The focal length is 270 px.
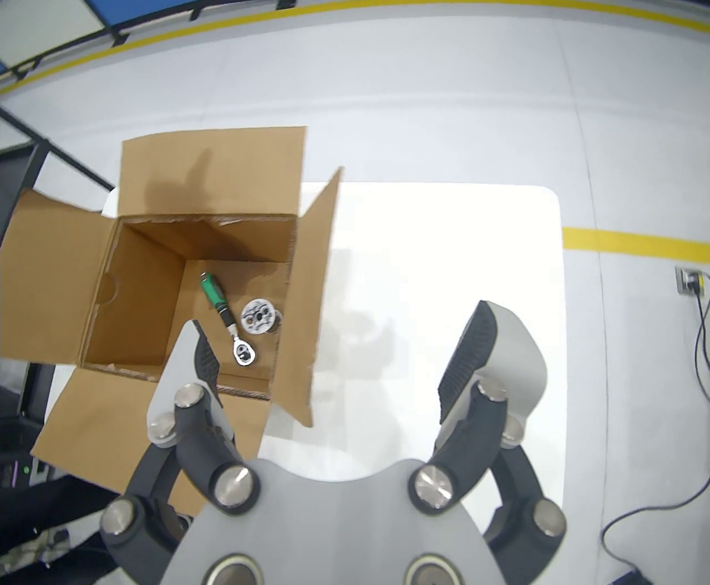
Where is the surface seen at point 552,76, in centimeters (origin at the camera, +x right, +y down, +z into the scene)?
(108.5, -111.7, 127.4)

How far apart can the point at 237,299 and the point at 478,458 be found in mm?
503

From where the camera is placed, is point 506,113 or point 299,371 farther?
point 506,113

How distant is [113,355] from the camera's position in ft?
1.345

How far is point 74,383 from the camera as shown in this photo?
342 millimetres

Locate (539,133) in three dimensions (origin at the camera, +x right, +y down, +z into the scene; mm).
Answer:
(922, -744, 1203)

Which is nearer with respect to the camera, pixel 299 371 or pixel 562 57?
pixel 299 371

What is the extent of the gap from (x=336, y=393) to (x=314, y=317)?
26.8 cm

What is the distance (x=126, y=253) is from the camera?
16.71 inches

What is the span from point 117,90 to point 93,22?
81.7 centimetres

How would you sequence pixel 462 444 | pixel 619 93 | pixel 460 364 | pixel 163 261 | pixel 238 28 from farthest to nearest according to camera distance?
pixel 238 28
pixel 619 93
pixel 163 261
pixel 460 364
pixel 462 444

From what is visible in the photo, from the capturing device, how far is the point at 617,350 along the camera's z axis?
91.2cm

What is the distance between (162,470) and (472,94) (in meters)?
1.780

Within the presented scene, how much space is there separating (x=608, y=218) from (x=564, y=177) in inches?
9.92

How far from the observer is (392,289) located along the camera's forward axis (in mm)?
470

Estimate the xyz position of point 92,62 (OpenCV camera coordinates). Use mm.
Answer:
(-2073, -1860, 1933)

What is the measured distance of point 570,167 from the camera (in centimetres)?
113.6

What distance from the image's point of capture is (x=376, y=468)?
0.405 meters

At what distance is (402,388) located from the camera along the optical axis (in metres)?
0.430

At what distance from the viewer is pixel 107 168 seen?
1.551 m

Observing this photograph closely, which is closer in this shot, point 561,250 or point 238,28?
point 561,250

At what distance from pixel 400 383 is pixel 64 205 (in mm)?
576

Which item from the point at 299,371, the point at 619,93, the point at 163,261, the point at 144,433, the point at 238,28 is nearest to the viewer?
the point at 299,371
